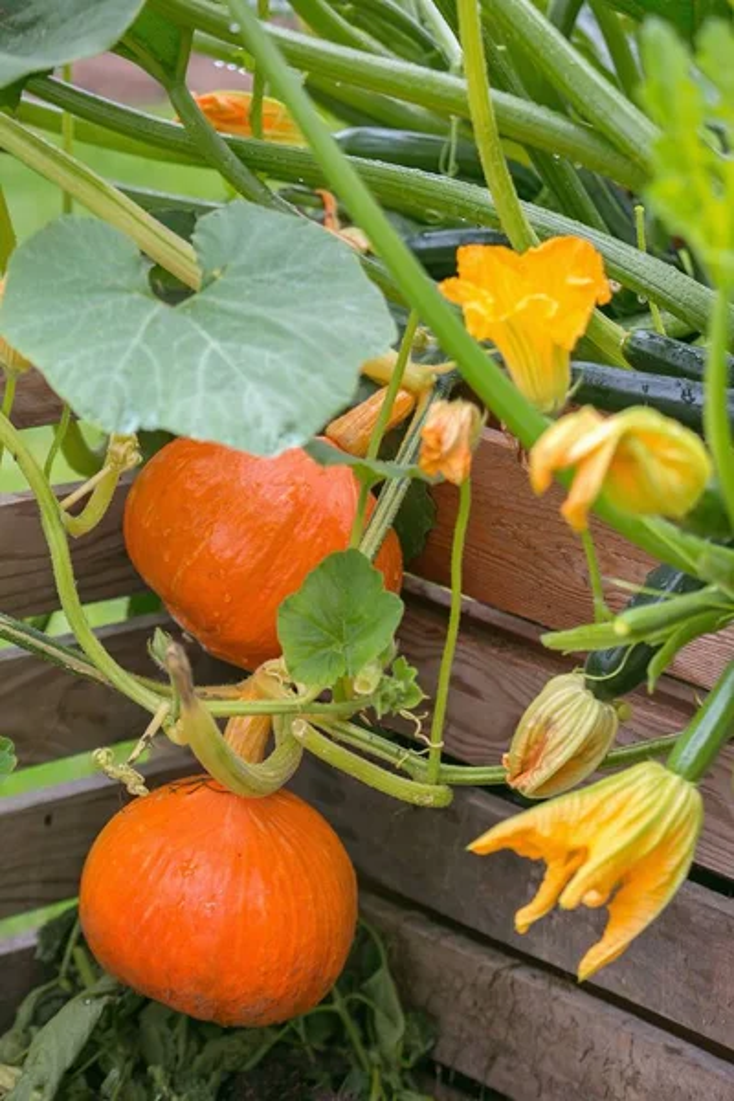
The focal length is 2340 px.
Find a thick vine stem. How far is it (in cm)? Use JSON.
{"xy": [369, 769], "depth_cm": 139.7}
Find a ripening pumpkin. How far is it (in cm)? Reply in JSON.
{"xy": [239, 538], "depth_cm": 150.5}
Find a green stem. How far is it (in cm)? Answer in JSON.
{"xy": [450, 637], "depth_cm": 133.1}
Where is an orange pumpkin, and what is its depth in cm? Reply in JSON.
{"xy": [219, 901], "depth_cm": 150.0}
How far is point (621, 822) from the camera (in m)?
1.055
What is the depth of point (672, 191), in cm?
91.8
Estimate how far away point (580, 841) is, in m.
1.053
